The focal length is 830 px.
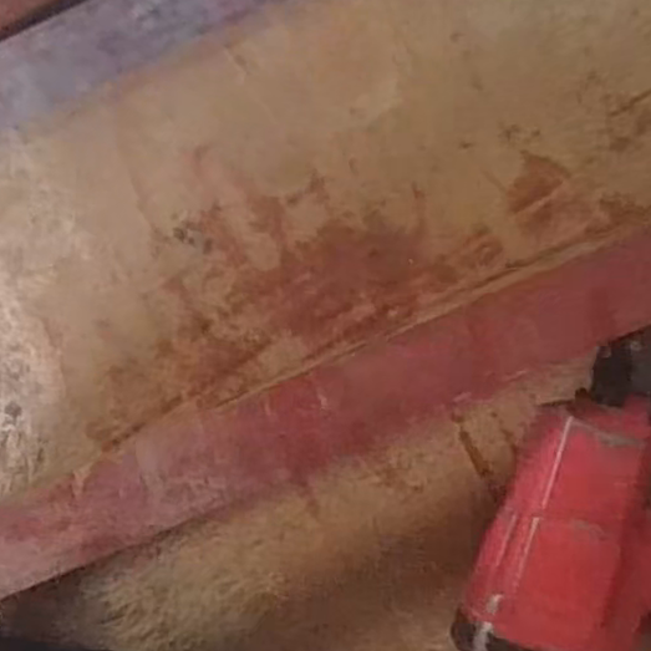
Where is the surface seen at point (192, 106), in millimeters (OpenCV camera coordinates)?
(-89, -146, 554)

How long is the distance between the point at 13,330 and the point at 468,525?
33.0cm

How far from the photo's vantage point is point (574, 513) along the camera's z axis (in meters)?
0.451

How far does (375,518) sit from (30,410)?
243 mm

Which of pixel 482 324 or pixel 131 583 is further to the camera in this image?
pixel 131 583

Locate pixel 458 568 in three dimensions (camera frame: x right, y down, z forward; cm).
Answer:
(8.4, 15.3, 52.3)

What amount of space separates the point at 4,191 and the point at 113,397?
0.541 ft

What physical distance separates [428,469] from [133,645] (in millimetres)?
226

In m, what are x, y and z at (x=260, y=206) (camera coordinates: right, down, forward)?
(-0.043, -0.079, 0.552)

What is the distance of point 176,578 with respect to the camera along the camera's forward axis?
536 mm

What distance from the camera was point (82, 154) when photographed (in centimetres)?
56.1

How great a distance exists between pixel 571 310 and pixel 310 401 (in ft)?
0.483

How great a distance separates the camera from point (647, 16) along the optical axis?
1.801 feet

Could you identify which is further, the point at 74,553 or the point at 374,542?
the point at 374,542

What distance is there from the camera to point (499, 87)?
0.542 meters

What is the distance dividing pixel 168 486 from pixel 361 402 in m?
0.110

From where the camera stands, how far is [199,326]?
550 millimetres

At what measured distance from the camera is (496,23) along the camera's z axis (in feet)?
1.808

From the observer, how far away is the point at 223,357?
21.39 inches

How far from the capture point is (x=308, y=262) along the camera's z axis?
545 mm

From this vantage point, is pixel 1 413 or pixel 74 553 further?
pixel 1 413
